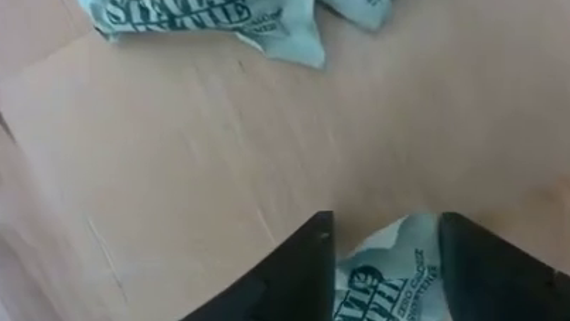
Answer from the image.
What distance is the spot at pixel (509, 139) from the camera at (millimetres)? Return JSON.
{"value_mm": 100}
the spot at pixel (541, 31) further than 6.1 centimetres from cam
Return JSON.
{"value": true}
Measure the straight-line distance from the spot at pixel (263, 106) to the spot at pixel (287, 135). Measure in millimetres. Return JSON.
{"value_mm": 9}
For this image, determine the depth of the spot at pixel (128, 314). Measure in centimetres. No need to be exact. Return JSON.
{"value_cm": 12}
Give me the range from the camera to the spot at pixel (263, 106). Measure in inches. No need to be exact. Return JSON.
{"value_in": 4}
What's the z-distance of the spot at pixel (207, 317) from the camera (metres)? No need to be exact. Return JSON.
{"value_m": 0.06}
